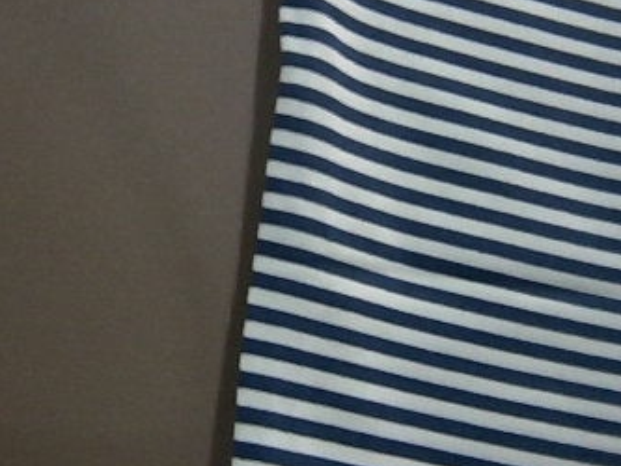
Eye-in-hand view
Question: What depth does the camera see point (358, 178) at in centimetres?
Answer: about 19.4 centimeters

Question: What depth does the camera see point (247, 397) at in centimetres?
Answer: about 18.0 centimeters

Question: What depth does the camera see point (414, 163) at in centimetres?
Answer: about 19.8 centimeters

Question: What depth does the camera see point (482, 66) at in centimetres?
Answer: about 20.6 centimeters

